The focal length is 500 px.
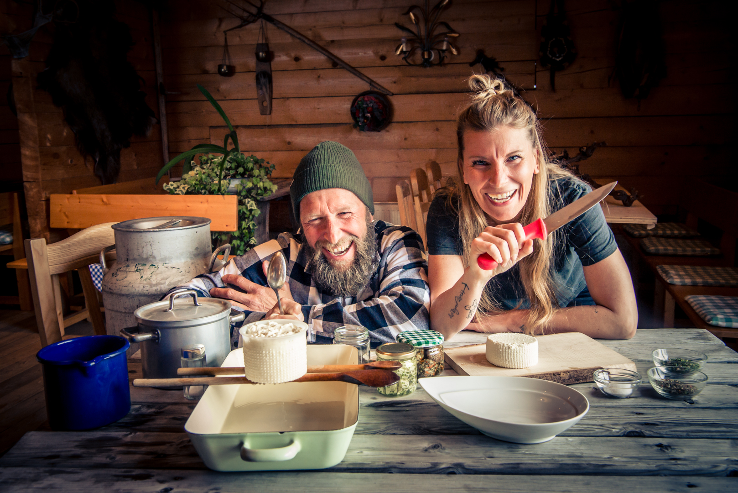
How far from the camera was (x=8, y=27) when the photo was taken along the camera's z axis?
3.25m

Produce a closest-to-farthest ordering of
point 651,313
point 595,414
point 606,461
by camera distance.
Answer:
point 606,461
point 595,414
point 651,313

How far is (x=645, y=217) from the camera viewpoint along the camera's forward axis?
2834 millimetres

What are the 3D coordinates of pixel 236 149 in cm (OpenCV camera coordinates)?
(-81, -59, 307)

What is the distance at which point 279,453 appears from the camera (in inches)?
29.2

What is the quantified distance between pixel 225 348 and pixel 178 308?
13 centimetres

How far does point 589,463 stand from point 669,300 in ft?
7.94

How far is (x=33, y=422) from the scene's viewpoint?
7.41 feet

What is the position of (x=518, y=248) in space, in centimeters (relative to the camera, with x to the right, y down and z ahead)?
(34, 0, 115)

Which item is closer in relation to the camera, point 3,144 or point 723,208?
point 723,208

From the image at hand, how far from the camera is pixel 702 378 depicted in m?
1.00

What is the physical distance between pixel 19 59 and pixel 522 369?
3.81 meters

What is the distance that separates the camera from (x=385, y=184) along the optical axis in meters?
4.48

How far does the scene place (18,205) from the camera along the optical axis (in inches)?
150

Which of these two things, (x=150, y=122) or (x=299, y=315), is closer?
(x=299, y=315)

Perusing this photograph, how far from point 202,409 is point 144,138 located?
4208 millimetres

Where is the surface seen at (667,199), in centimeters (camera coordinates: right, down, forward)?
(243, -38, 409)

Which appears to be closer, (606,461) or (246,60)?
(606,461)

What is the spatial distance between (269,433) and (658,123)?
428 centimetres

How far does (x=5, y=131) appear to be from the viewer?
15.0 ft

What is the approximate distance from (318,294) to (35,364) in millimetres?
2266

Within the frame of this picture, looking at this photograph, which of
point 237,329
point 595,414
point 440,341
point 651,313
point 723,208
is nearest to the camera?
point 595,414

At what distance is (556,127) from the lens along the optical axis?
416cm
